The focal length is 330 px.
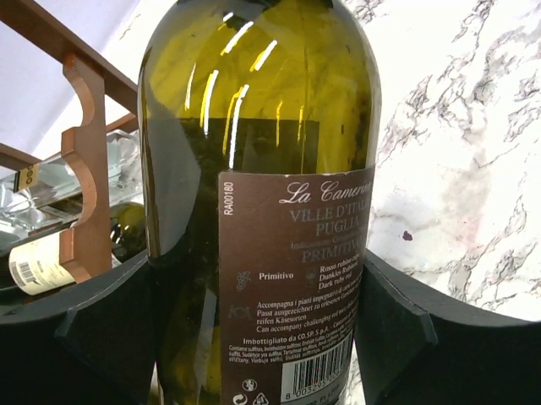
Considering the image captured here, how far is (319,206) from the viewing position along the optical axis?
0.288ft

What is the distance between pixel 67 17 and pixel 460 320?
66.2cm

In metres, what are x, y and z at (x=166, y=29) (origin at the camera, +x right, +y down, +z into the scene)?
(-0.030, -0.050, 0.093)

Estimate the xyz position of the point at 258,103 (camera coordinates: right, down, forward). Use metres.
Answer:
(-0.004, -0.026, 0.082)

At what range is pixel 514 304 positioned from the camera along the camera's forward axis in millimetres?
259

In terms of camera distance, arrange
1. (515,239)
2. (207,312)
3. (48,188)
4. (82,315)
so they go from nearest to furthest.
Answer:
(82,315)
(207,312)
(515,239)
(48,188)

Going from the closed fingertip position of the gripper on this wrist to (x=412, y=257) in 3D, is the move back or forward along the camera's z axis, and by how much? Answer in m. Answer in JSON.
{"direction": "forward", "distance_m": 0.147}

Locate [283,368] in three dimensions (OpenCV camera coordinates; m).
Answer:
(0.003, 0.047, 0.097)

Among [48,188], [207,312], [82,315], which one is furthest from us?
[48,188]

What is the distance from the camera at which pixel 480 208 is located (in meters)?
0.286

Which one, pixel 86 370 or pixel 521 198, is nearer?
pixel 86 370

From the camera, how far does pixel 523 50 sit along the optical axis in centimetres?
31.0

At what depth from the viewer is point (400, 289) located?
0.089 metres

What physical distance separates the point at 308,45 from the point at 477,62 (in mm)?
321

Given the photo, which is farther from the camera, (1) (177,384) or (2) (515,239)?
(2) (515,239)

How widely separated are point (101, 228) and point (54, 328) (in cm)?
23.2

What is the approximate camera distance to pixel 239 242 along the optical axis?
8.7 cm

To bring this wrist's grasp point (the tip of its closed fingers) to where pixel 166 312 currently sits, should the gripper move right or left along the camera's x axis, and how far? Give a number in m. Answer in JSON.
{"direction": "left", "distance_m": 0.027}

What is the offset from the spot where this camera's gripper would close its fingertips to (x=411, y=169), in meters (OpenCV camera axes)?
(0.140, -0.055, 0.169)

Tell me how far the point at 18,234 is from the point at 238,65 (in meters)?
0.479

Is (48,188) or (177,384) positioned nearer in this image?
(177,384)

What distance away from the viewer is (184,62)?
0.086 meters

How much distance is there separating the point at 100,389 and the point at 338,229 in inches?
2.91

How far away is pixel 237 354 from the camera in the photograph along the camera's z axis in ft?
0.312

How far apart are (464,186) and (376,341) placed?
252 mm

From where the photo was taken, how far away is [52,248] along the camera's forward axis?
0.354 m

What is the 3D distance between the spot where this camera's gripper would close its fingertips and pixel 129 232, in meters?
0.257
